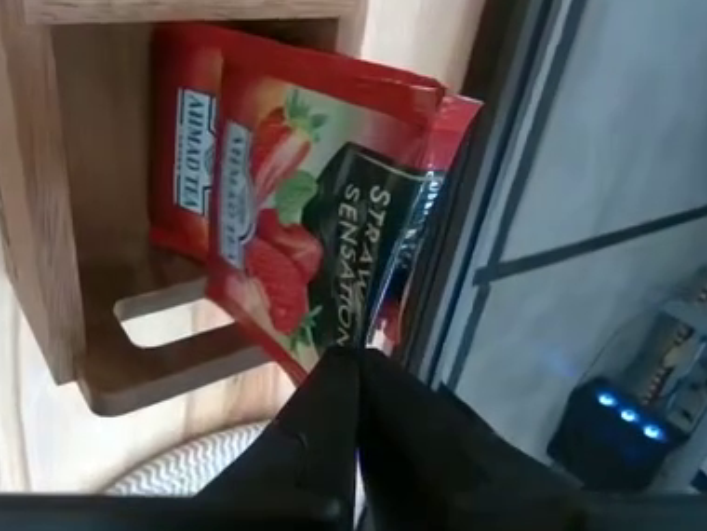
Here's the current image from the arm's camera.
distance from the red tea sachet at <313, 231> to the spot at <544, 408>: 119.0 inches
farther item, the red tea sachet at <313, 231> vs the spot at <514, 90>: The spot at <514, 90>
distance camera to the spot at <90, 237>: 6.7 inches
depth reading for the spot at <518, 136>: 10.3 inches
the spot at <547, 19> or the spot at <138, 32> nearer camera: The spot at <138, 32>
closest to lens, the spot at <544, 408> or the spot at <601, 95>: The spot at <601, 95>
